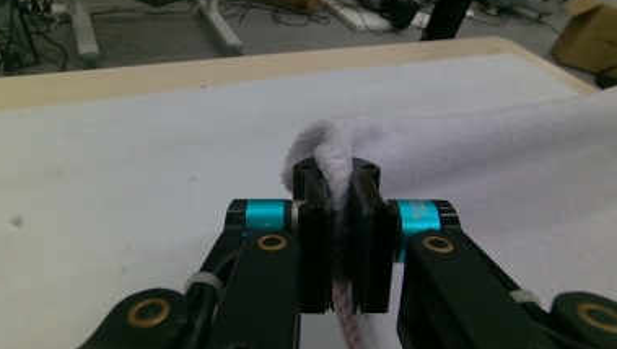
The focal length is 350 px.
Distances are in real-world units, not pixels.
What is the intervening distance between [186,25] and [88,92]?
1.679 meters

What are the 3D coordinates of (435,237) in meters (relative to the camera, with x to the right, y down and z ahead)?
(0.027, 0.013, 0.075)

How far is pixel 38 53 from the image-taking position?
1.304m

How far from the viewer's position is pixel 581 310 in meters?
0.057

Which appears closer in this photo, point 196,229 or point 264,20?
point 196,229

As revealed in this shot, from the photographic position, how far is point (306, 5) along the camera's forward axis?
81.47 inches

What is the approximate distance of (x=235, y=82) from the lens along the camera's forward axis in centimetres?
28.4

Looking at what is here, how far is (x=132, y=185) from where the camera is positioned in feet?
0.623

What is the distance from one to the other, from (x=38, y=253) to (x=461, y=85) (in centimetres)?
36.1

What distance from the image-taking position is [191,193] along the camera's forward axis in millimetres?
194

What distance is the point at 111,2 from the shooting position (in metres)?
1.729

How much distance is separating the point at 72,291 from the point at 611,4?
289.3 centimetres

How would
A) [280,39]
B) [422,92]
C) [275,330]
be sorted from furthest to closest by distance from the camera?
[280,39] → [422,92] → [275,330]

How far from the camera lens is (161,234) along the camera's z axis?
0.173 m

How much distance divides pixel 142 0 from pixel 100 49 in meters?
0.538

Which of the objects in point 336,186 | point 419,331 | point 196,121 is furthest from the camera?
point 196,121

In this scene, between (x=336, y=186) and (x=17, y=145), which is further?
(x=17, y=145)

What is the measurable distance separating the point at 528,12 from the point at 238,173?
142.20 inches

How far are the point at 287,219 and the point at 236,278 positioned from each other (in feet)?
0.086

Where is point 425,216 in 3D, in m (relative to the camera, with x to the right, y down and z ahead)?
(0.028, 0.010, 0.085)

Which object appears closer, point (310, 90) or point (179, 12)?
point (310, 90)

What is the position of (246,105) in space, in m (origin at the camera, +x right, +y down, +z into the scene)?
(-0.046, -0.052, 0.263)

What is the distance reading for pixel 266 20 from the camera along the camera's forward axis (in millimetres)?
1916
